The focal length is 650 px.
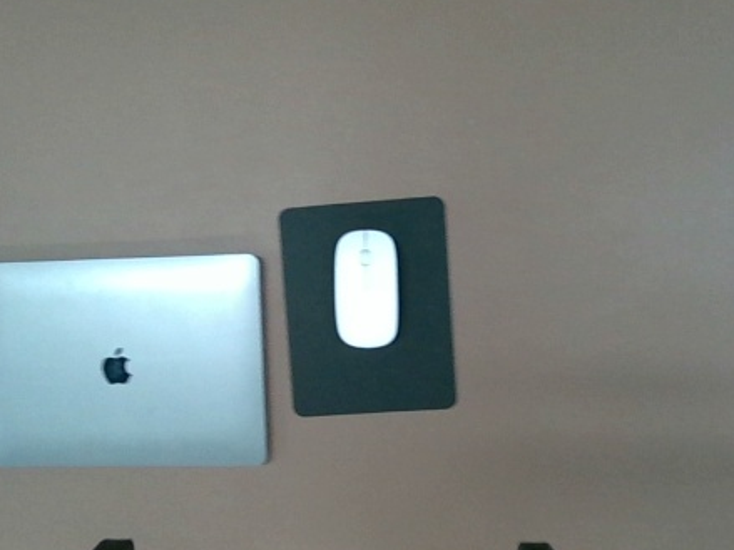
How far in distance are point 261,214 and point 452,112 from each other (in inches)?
8.27

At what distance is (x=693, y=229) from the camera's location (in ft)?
2.04

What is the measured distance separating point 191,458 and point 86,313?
0.18 m

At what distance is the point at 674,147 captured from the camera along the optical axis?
2.052 feet

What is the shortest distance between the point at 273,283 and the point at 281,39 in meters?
0.24

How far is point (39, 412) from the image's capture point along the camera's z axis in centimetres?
65.7

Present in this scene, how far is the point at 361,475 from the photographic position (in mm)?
638

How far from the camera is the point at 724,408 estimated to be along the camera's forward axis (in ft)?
2.02

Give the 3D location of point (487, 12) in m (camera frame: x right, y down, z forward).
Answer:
(0.115, -0.249, 0.639)

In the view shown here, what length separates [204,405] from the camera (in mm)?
644

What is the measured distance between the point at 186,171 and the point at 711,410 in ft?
1.86

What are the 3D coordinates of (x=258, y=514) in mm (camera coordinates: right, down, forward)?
(-111, 245, 644)

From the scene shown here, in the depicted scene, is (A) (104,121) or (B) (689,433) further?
(A) (104,121)

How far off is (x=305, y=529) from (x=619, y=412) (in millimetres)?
335

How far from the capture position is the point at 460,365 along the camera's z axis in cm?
63.4

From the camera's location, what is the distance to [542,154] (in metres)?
0.63

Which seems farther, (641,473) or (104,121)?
(104,121)

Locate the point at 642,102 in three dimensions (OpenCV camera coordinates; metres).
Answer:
(0.262, -0.162, 0.628)

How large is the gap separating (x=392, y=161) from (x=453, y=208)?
0.247 ft

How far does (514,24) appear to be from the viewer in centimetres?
63.7
